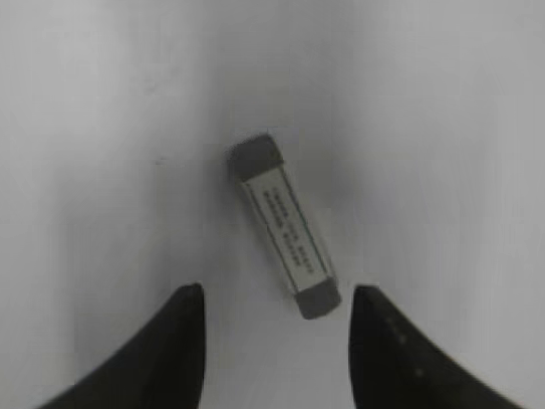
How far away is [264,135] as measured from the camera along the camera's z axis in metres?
0.159

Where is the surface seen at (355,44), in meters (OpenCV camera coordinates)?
(0.026, -0.050, 0.155)

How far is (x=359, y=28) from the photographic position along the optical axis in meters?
0.154

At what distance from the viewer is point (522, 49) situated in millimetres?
165

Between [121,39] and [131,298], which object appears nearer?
[121,39]

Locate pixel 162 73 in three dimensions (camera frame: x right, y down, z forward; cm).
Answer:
(-3.3, -3.9, 14.8)

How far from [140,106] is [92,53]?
20 mm

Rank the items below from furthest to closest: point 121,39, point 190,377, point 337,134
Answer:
point 337,134 → point 121,39 → point 190,377

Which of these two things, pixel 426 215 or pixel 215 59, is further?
pixel 426 215

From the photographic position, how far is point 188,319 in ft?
0.326

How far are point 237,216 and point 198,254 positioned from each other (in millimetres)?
19

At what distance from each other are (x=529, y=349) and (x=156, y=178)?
167mm

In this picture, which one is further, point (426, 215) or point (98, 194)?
point (426, 215)

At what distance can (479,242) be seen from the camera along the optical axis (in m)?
0.187

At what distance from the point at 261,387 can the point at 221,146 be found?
97mm

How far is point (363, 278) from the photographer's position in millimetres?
185

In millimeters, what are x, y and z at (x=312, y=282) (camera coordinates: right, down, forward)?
(14, 27, 171)

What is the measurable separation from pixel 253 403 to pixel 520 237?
0.120m

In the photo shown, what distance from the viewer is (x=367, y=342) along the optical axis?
10.3 cm

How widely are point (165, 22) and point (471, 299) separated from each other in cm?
15.1

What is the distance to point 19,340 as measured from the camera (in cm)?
17.0

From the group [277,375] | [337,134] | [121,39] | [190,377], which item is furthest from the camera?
[277,375]

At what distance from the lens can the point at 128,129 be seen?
15.2 cm
